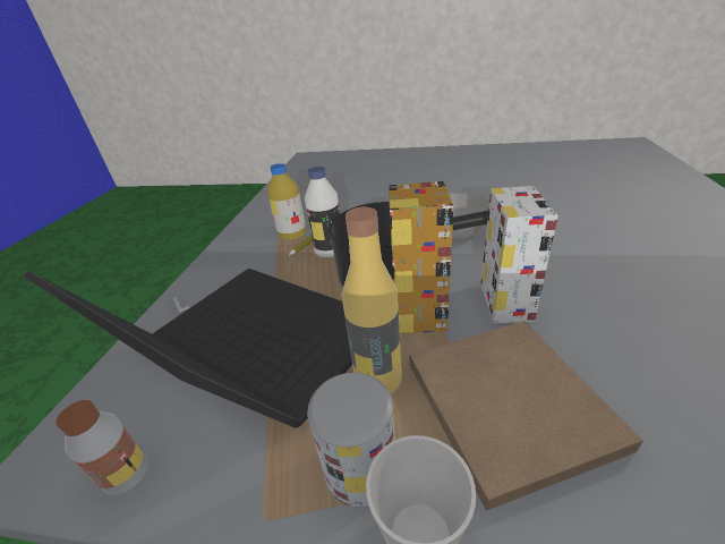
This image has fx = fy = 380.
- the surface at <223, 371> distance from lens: 50.1 cm
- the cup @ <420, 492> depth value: 34.4 cm
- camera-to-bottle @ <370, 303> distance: 37.9 cm
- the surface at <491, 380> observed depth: 43.7 cm
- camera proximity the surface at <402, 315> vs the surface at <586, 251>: the surface at <402, 315>
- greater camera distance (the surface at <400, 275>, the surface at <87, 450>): the surface at <400, 275>
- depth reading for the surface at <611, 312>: 54.1 cm
